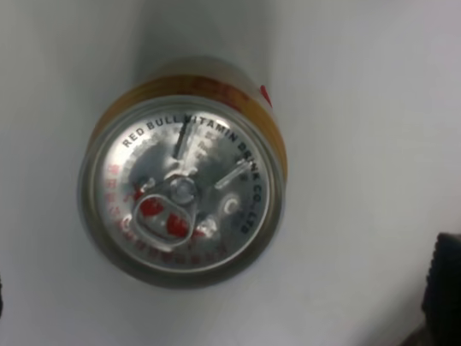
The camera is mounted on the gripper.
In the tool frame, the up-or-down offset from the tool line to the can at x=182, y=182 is 9 millimeters up.
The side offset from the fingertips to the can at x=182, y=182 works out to 10 millimeters to the left.
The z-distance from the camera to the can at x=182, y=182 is 145 millimeters.
